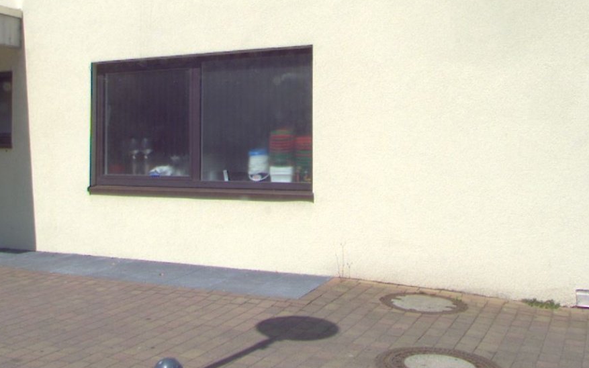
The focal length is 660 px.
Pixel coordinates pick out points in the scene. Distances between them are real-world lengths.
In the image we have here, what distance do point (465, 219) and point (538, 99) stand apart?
1.22 metres

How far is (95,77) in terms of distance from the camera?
796cm

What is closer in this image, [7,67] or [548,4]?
[548,4]

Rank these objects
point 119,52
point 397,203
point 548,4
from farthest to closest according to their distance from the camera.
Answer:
1. point 119,52
2. point 397,203
3. point 548,4

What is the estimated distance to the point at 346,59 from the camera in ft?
22.2

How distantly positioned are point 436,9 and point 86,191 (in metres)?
4.63

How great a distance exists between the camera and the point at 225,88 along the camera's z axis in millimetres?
7381

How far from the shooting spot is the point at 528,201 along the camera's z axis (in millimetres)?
6194

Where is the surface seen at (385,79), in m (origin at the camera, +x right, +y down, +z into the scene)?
(0.89, -1.00, 6.62)

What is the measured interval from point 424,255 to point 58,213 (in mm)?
4592

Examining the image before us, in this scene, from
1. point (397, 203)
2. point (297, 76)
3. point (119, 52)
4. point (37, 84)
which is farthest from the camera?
point (37, 84)

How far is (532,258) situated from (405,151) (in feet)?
4.72

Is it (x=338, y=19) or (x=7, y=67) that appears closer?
(x=338, y=19)

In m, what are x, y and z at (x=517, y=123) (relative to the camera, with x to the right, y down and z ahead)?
(2.01, -0.53, 6.22)

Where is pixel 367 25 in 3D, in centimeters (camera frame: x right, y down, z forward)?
(72, -152, 664)

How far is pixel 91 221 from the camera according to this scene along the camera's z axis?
804 cm

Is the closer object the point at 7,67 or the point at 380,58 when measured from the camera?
the point at 380,58

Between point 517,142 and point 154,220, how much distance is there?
13.2 feet

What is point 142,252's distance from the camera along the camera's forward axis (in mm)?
7755

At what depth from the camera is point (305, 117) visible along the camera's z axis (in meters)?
7.02

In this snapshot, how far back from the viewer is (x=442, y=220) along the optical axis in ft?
21.2

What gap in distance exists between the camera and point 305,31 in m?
6.87

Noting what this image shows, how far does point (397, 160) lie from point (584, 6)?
2079 millimetres
